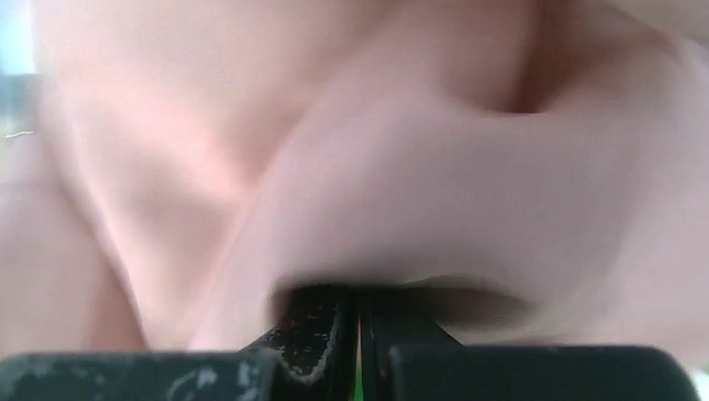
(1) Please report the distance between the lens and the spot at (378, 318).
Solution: Approximately 9 centimeters.
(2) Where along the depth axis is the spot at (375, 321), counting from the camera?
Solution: Approximately 9 centimeters.
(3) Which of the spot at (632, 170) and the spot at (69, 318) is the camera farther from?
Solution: The spot at (69, 318).
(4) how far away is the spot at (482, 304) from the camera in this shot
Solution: Approximately 12 centimeters.
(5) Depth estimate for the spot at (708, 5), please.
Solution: Approximately 13 centimeters.
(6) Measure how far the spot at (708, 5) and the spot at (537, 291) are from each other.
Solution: Approximately 9 centimeters.
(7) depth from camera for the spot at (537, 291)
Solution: Approximately 12 centimeters.
